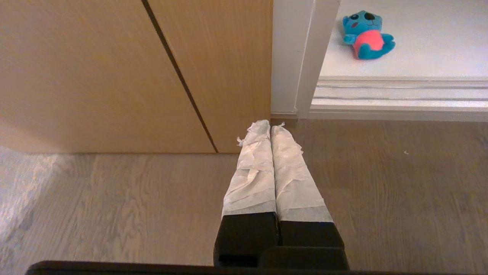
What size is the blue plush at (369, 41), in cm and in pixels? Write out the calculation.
Real size ≈ 16.3 cm
Edges: (353, 14), (379, 57)
Apparent size = √((379 - 353)² + (57 - 14)²) = 50 px
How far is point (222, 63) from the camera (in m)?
0.406
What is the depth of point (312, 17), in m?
0.463
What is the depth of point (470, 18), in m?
0.829
